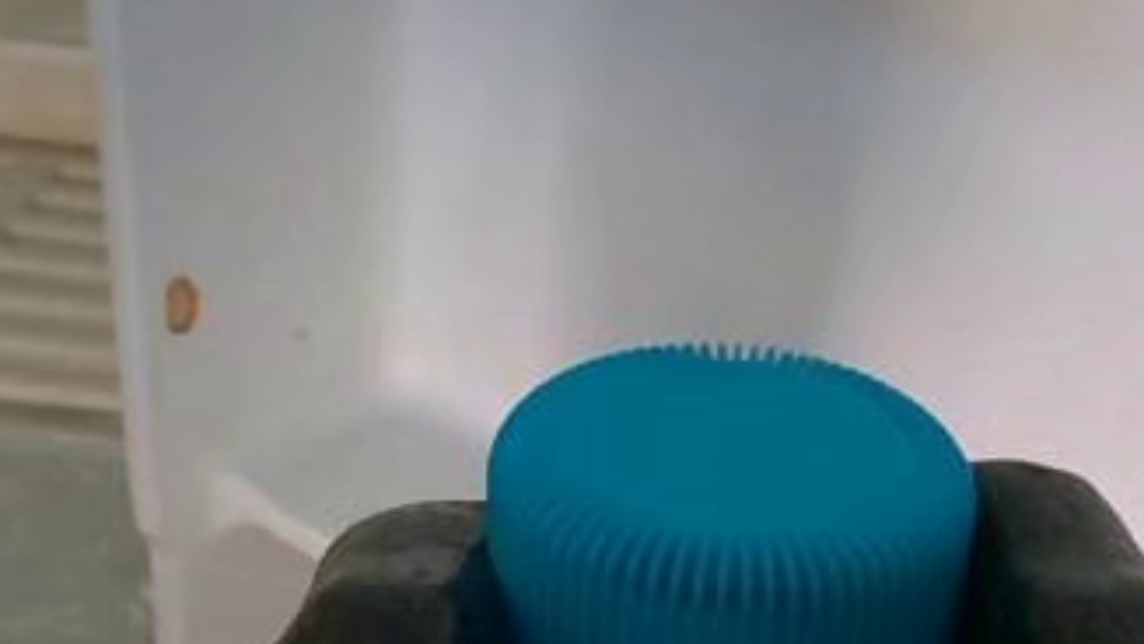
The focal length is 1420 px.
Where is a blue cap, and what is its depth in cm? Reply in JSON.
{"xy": [725, 526], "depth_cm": 7.7}
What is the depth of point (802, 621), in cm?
7.5
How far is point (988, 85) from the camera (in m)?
0.254
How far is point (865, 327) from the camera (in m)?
0.293
